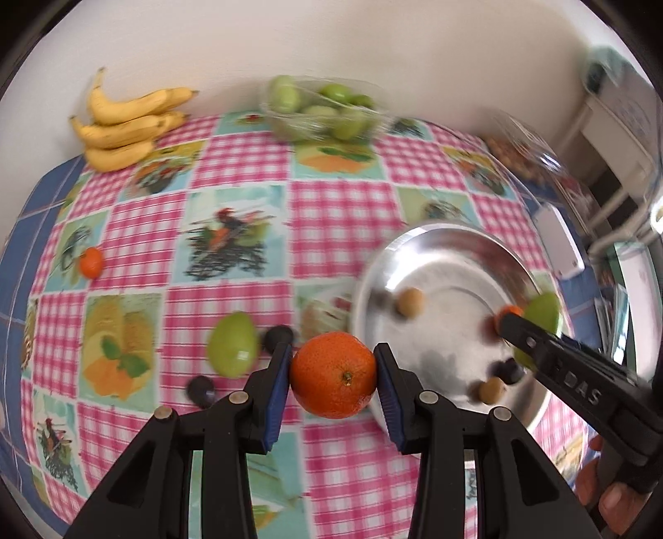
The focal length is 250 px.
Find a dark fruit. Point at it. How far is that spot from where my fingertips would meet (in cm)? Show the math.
Where the fingertips would meet: pixel (330, 351), depth ≈ 13.1 cm
Dark fruit: pixel (279, 333), depth ≈ 18.7 cm
Ahead = object depth - fingertip depth = 18.7 - 13.1 = 5.6 cm
Right of the fingertips ≈ -3.8 cm
Down from the fingertips ≈ 0.2 cm
Distance = √(ahead² + right² + down²) = √(5.6² + (-3.8)² + 0.2²) = 6.8 cm
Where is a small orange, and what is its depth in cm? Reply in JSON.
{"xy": [332, 371], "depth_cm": 10.0}
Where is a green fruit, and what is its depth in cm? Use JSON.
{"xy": [233, 345], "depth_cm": 16.6}
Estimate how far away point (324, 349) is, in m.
0.107
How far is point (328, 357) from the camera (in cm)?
10.4
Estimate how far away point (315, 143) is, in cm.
31.6
